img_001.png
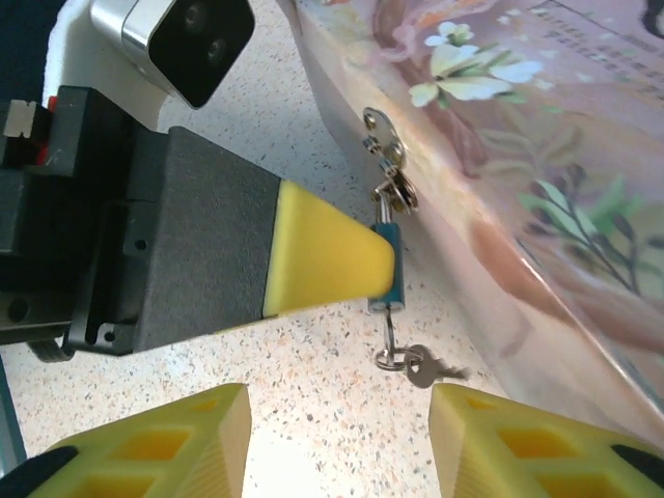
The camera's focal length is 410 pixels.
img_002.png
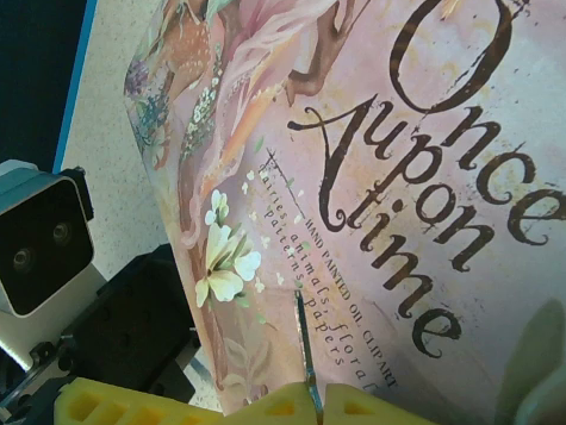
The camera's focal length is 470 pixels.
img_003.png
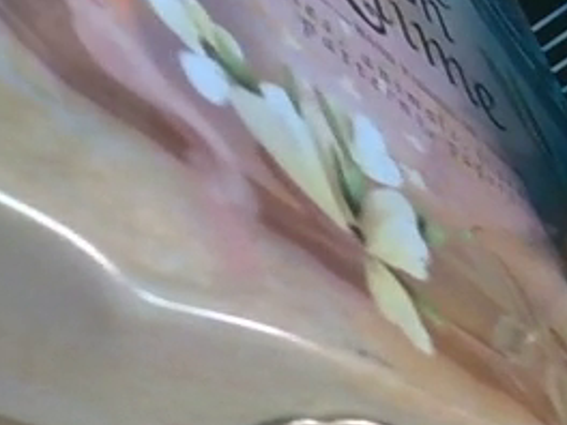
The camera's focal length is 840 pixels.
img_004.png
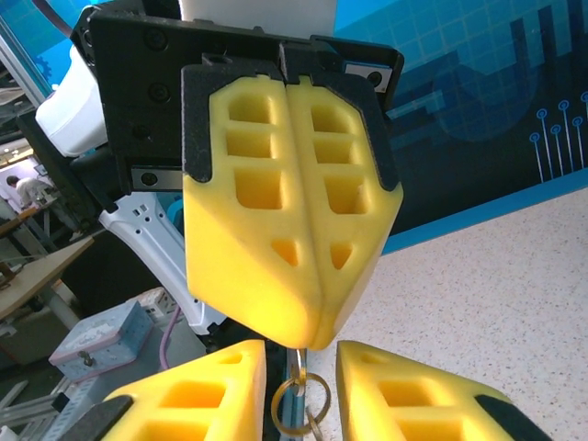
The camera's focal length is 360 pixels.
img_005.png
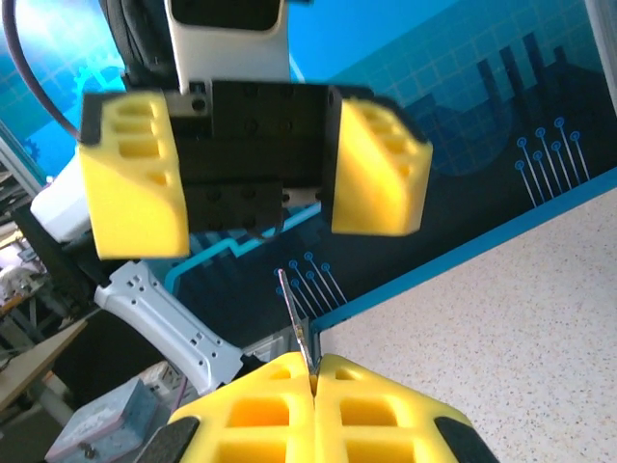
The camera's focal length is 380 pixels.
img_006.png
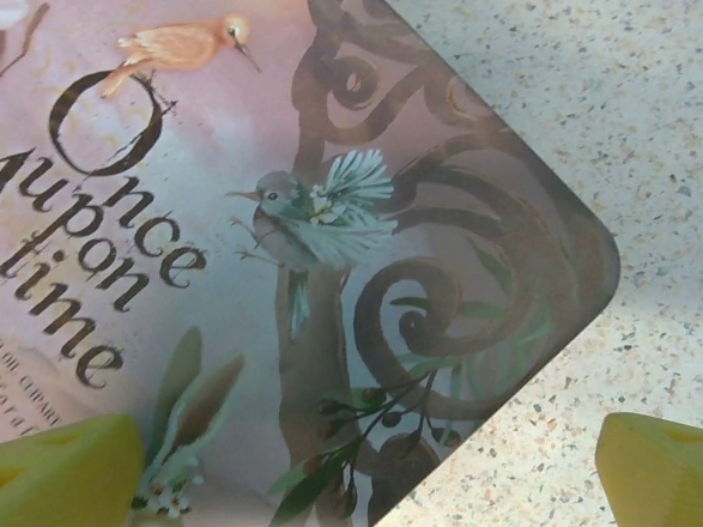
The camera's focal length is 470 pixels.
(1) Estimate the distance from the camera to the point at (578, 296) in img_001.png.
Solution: approx. 0.070 m
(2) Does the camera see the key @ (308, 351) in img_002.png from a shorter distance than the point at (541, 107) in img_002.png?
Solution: no
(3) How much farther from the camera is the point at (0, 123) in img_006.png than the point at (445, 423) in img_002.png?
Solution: 0.029 m
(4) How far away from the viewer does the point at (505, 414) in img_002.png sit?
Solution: approx. 0.074 m
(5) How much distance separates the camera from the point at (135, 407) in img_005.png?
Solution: approx. 0.742 m
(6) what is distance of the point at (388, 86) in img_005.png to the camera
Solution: approx. 0.675 m
